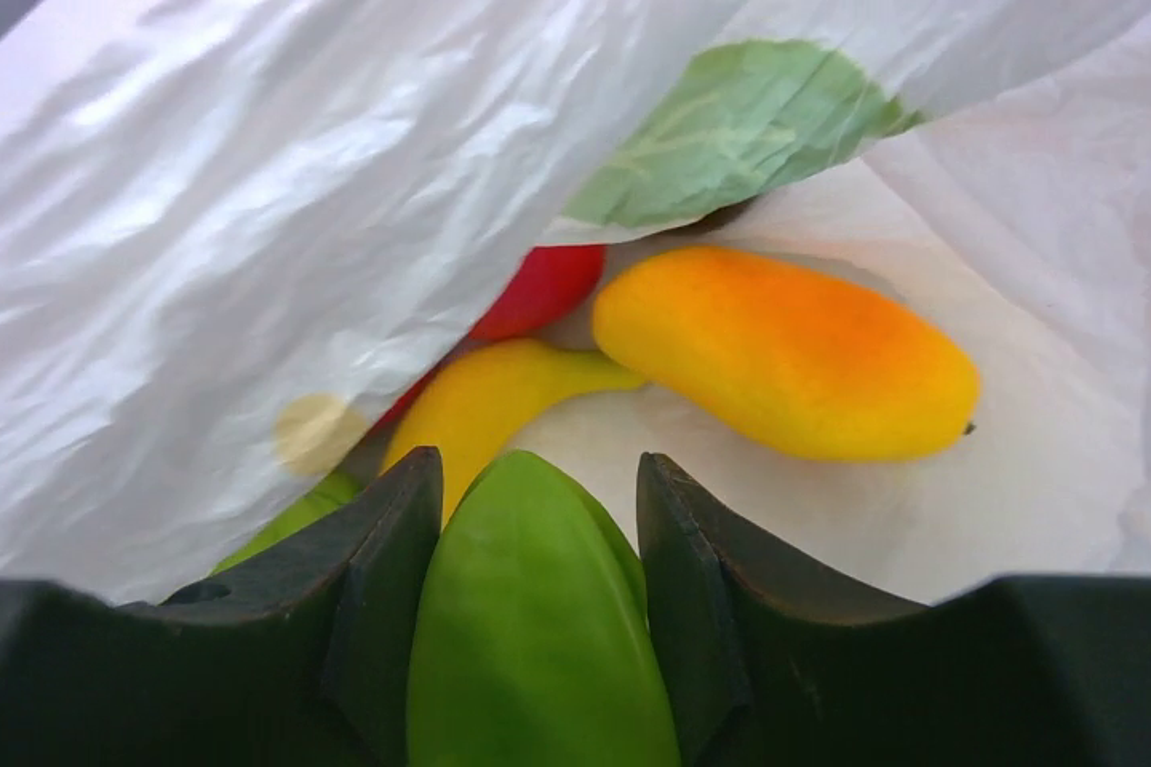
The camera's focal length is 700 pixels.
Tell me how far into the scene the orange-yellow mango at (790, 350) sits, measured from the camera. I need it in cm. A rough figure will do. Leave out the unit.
20
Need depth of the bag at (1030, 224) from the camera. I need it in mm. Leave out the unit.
243
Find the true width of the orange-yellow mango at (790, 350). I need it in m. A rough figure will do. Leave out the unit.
0.06
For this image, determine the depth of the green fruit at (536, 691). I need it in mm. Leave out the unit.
105
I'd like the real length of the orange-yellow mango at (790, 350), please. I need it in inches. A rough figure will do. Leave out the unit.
5
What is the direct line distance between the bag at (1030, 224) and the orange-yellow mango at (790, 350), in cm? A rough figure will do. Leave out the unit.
12
